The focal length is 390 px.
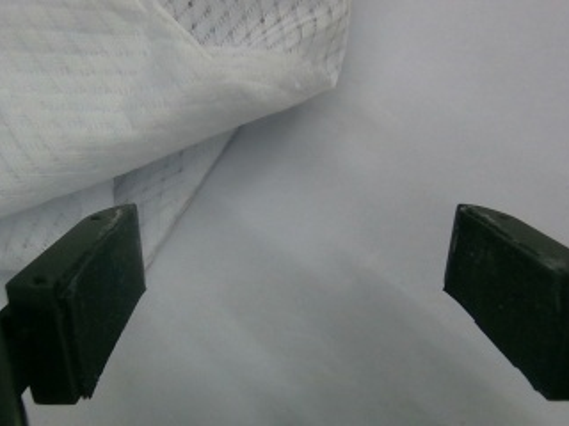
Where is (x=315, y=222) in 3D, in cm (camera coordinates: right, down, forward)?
(1.1, 0.4, 14.4)

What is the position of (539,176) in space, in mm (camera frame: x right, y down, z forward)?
(101, -14, 156)

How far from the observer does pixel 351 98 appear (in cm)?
17.2

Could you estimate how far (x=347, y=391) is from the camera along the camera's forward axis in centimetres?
11.8

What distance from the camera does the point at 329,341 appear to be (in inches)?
4.91

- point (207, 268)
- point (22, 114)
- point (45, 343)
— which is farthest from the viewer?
point (207, 268)

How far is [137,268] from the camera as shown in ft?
0.296

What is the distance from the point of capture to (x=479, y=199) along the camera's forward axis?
150 mm

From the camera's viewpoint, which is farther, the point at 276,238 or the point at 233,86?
the point at 276,238

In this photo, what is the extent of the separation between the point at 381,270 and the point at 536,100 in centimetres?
11.2

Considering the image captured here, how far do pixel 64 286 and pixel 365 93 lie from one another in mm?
148

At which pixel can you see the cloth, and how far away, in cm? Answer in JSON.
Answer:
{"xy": [102, 116], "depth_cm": 11.0}

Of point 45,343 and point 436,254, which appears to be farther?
point 436,254

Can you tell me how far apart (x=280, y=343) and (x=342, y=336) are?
0.066ft

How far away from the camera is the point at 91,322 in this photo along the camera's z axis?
69mm

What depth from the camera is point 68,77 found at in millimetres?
112

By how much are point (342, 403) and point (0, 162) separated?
12.2cm

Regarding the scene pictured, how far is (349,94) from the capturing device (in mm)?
174
